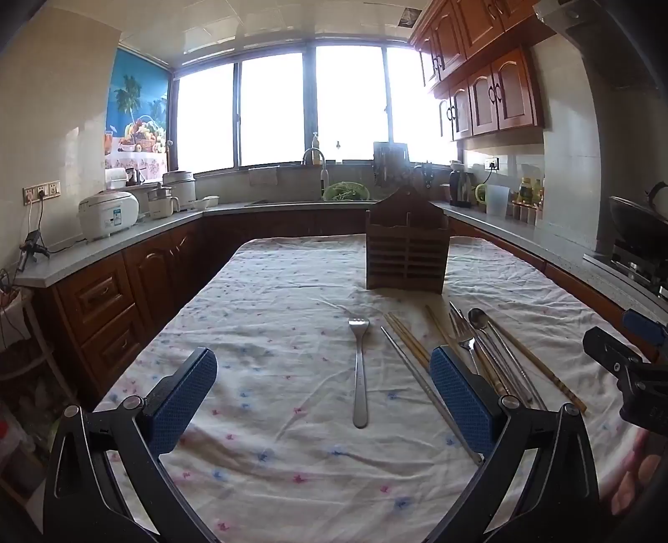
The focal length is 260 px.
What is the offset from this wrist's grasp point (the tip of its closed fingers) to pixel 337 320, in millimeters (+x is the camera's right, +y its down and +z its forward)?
(23, 30, 229)

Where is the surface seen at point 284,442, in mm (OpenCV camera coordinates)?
(-29, 136, 177)

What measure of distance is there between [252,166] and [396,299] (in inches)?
78.99

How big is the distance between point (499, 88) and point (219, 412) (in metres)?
1.593

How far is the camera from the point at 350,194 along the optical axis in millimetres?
1626

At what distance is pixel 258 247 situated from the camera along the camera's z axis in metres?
0.728

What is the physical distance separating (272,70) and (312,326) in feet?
7.815

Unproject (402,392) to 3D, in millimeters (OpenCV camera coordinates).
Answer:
(80, 116, 225)

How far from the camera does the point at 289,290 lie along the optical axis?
0.459 metres

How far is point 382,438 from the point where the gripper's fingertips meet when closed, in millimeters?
121

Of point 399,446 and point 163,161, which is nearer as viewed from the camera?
point 399,446

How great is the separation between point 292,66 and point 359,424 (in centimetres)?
250.3

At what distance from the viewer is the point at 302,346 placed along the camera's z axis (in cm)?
30.4

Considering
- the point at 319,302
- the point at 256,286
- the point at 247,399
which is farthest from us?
the point at 256,286

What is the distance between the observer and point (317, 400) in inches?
8.73

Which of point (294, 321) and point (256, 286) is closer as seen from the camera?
point (294, 321)

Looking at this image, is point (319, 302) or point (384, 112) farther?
point (384, 112)

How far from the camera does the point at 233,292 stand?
45.4cm

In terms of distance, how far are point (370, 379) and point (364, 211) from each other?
1272 millimetres

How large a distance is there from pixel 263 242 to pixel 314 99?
1.756m

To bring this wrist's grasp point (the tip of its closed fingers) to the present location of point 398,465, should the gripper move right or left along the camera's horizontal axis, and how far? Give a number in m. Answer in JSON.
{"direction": "right", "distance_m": 0.059}

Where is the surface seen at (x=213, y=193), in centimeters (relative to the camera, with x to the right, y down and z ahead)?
(-90.6, -68.2, 196.6)

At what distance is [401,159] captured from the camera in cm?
164.2

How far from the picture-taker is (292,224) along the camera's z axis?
57.60 inches

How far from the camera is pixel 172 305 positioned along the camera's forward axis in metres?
1.163

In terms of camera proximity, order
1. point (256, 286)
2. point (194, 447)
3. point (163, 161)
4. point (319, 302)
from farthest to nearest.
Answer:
point (163, 161) → point (256, 286) → point (319, 302) → point (194, 447)

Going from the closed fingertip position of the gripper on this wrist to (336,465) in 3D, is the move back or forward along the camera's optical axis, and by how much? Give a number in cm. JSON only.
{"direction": "forward", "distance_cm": 2.5}
